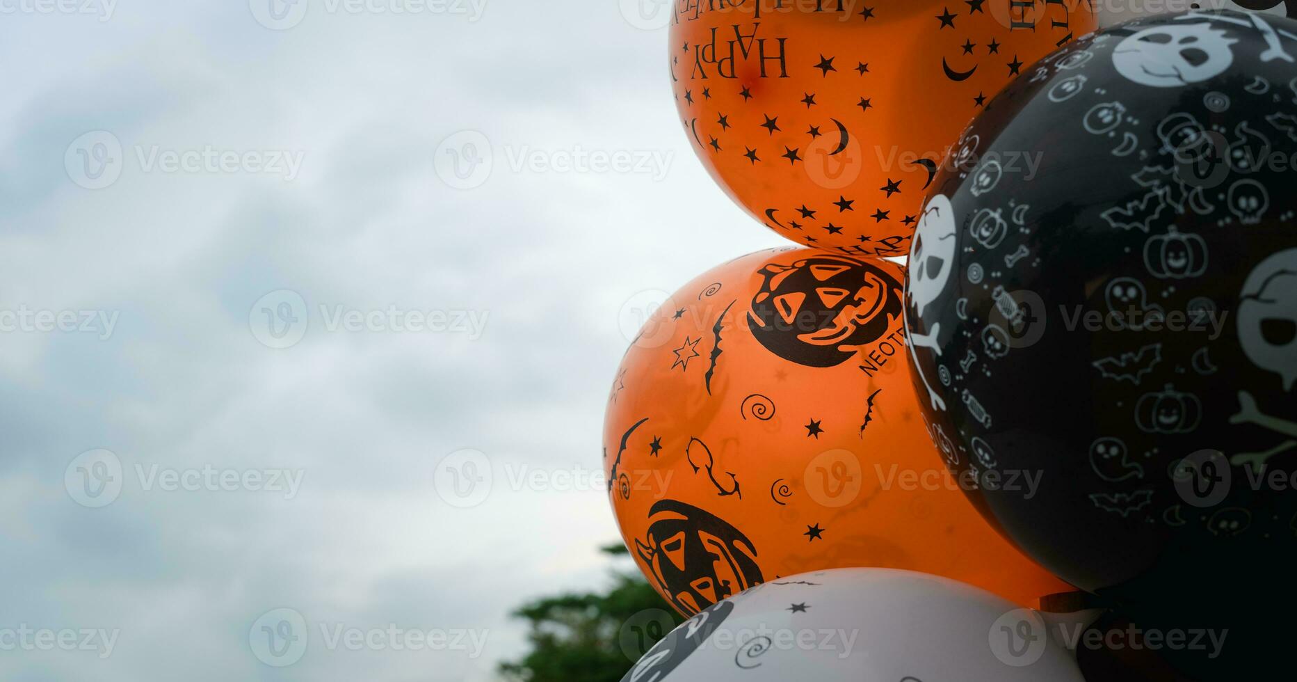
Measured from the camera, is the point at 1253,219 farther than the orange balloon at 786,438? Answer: No.
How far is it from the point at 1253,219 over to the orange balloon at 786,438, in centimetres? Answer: 31.0cm.
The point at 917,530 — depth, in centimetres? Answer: 80.4cm.
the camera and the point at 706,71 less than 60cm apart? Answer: No.
